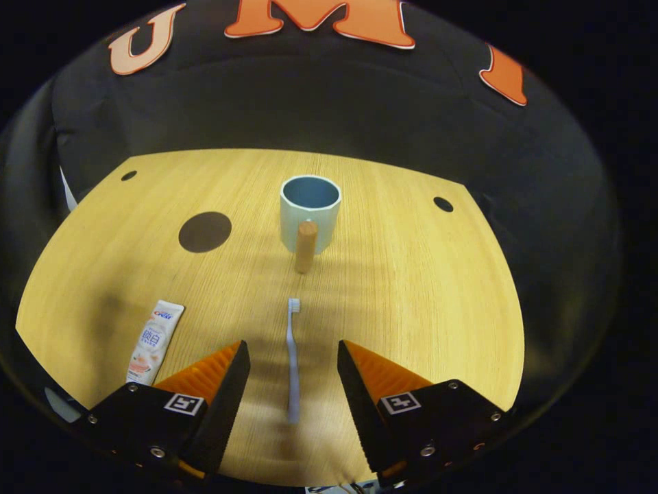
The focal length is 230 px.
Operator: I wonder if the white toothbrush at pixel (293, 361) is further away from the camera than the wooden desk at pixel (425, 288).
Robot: no
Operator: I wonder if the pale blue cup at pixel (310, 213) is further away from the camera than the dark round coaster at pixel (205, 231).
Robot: no
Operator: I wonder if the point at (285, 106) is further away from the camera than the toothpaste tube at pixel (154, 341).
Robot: yes
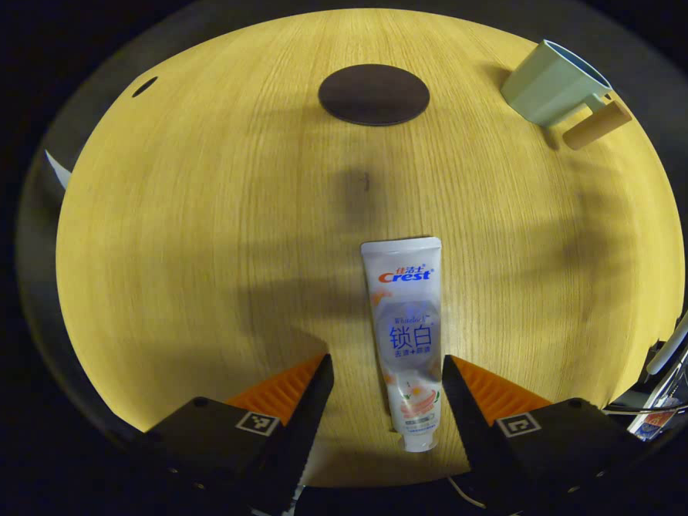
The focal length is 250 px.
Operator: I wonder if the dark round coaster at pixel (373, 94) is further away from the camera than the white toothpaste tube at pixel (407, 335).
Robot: yes
